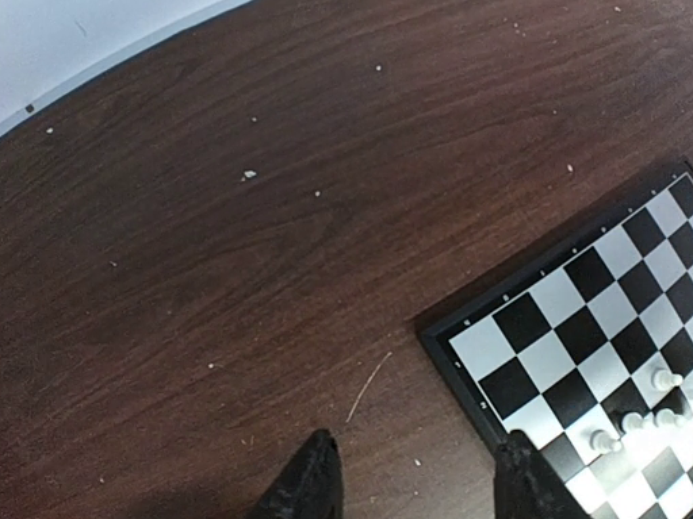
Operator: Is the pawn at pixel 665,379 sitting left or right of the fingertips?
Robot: Right
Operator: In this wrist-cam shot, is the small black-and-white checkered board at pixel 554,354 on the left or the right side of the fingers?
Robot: Right
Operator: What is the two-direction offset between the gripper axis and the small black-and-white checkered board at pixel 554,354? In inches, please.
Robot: Right by 3.6 in, then down by 4.6 in
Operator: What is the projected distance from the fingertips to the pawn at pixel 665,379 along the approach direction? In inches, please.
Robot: Around 5.8 in
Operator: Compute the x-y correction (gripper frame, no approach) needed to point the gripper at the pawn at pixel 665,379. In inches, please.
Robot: Right by 7.1 in, then down by 5.4 in
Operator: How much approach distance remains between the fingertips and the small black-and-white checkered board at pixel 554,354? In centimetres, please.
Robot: Around 16.1 cm
